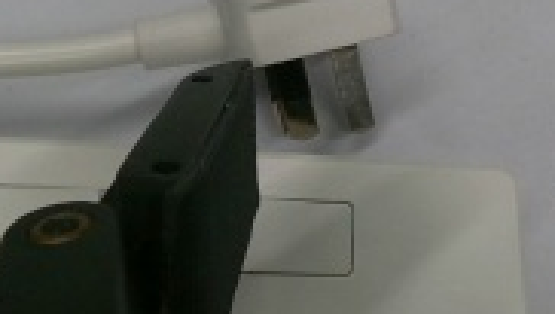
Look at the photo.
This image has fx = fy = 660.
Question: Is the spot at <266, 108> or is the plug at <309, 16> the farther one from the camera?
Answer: spot at <266, 108>

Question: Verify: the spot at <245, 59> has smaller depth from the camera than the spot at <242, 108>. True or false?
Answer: false

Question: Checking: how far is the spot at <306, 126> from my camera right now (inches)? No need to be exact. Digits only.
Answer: 6

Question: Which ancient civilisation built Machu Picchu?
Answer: The Inca built Machu Picchu.

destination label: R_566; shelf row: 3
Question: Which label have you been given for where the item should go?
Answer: Label R_566

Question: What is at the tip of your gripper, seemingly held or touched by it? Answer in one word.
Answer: Plug

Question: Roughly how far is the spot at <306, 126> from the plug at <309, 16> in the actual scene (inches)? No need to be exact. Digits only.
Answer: 1

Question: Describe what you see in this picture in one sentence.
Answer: A black gripper is next to a white electrical plug with a white cable, above a flat white object with a thin rectangular outline on a pale surface.

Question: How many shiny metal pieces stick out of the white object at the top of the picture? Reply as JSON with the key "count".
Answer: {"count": 2}

